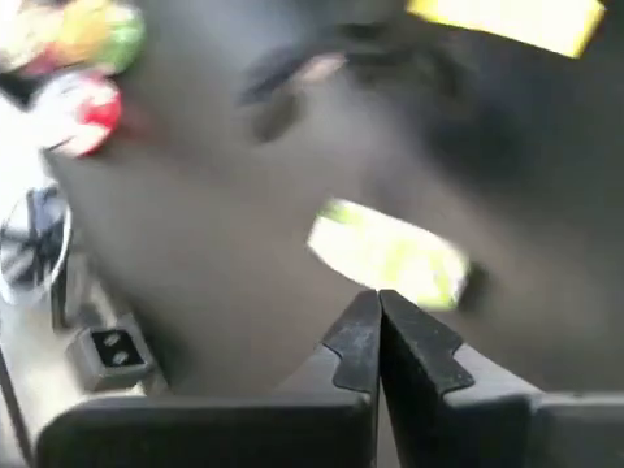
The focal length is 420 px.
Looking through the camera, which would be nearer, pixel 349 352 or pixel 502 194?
pixel 349 352

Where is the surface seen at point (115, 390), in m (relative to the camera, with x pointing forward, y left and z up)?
(0.333, 0.150, -0.120)

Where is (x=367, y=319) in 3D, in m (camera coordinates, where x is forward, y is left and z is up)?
(0.084, -0.011, -0.017)

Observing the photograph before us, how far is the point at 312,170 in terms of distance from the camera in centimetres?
32.1

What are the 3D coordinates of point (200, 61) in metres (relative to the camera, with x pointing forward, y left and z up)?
(0.406, 0.104, 0.163)

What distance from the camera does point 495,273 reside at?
0.24 metres

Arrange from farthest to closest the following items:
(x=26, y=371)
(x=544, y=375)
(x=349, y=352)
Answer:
(x=26, y=371)
(x=544, y=375)
(x=349, y=352)

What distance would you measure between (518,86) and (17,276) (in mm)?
2083

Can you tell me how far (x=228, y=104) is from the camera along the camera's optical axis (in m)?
0.38

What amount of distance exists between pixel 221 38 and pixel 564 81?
0.972ft

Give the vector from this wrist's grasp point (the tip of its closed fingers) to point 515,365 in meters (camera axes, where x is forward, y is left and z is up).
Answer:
(0.122, -0.097, -0.056)

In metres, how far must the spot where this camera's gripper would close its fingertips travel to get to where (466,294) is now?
0.16

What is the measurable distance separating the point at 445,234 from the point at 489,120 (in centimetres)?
7.9

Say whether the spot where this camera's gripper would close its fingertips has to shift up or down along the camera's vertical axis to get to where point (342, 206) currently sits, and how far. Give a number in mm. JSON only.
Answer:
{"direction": "up", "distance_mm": 39}

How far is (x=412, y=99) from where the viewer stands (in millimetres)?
291

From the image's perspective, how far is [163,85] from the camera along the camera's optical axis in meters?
0.43

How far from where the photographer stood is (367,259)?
0.934 feet

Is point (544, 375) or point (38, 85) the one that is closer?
point (544, 375)

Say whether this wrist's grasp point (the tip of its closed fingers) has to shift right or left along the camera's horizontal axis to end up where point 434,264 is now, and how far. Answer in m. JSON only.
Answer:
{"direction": "right", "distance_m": 0.059}

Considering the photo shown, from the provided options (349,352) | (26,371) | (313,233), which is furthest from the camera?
(26,371)

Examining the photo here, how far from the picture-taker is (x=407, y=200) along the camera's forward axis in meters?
0.28

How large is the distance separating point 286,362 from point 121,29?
382 millimetres

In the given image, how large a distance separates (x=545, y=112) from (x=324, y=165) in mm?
151

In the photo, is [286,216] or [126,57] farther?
[126,57]

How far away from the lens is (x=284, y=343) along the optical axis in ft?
1.00

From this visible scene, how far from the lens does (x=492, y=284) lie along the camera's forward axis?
0.801 feet

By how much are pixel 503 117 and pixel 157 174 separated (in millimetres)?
304
